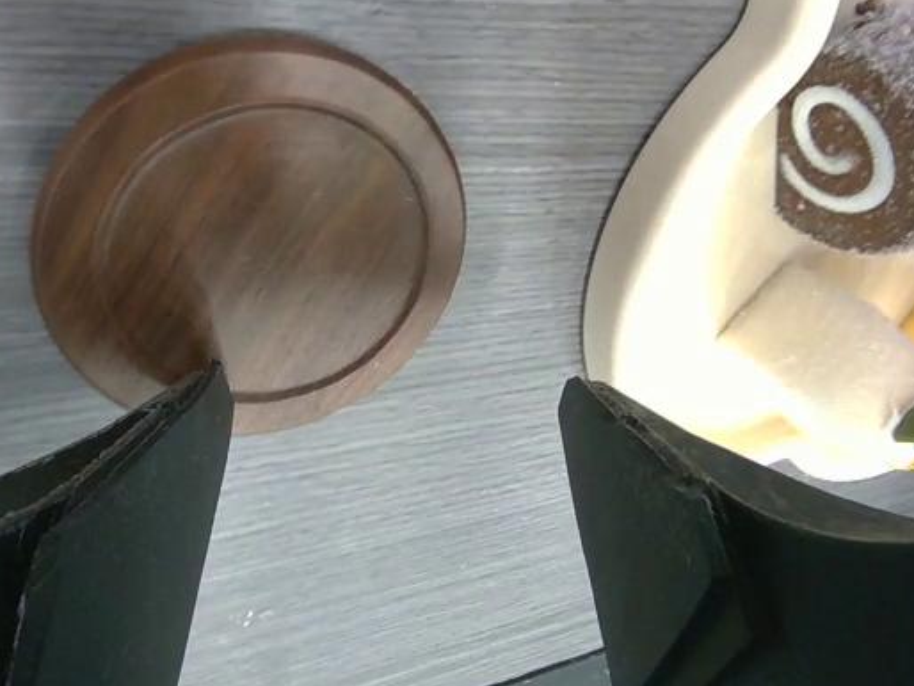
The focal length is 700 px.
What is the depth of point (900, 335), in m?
0.195
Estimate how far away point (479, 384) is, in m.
0.196
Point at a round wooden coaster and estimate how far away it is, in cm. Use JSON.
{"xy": [253, 205], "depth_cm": 13.8}
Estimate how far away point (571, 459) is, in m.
0.140
